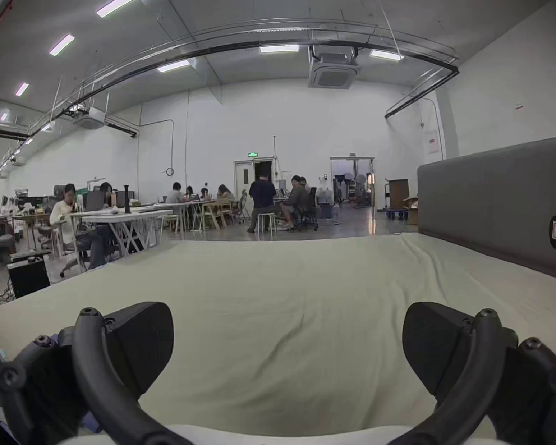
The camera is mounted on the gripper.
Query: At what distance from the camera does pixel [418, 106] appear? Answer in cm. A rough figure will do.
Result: Somewhere near 633 centimetres.
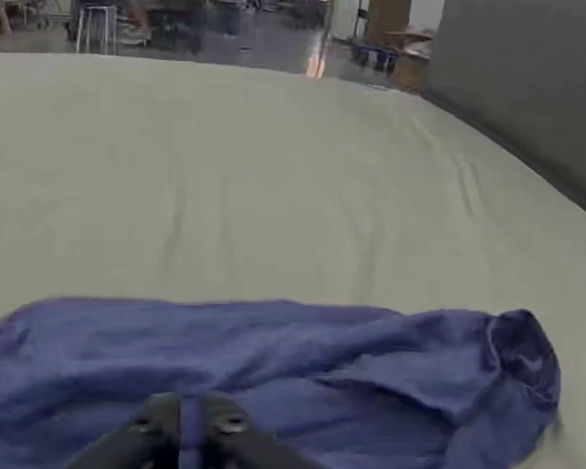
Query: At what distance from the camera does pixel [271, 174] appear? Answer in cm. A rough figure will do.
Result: Somewhere near 62 centimetres.
